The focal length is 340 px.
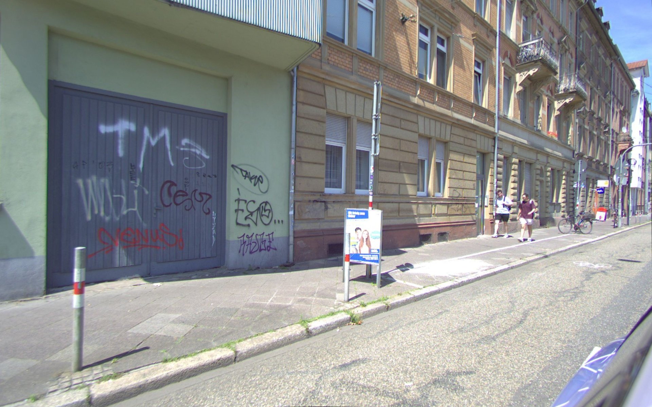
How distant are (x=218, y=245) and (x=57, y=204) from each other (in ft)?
8.25

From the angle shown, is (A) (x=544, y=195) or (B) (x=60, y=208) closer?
(B) (x=60, y=208)

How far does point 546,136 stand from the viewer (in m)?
18.7

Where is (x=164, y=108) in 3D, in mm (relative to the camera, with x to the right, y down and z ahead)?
(-2665, -1495, 5705)

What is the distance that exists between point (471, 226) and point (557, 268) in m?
4.99

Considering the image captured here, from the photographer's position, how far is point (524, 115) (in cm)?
1685

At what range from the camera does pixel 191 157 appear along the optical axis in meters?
6.02

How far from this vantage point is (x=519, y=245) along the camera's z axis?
11039mm

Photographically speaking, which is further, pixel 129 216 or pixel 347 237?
pixel 129 216

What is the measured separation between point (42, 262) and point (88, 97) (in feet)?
7.68

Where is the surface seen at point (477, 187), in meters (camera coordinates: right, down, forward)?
(6.14, -0.45, 13.26)

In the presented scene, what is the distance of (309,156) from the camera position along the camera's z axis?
7.55 metres

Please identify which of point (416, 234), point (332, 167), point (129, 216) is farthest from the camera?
point (416, 234)

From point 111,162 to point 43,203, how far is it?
1021 millimetres

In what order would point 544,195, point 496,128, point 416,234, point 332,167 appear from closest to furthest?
point 332,167
point 416,234
point 496,128
point 544,195

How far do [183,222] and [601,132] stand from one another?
3433cm

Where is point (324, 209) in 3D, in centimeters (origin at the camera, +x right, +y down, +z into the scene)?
(7, 22, 788)

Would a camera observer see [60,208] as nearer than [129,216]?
Yes

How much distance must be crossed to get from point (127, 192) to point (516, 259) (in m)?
8.79

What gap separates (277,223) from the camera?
703cm

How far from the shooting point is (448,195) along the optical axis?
11.8 m

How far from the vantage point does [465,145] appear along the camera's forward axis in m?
12.4

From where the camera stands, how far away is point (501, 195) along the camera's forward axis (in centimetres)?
1345
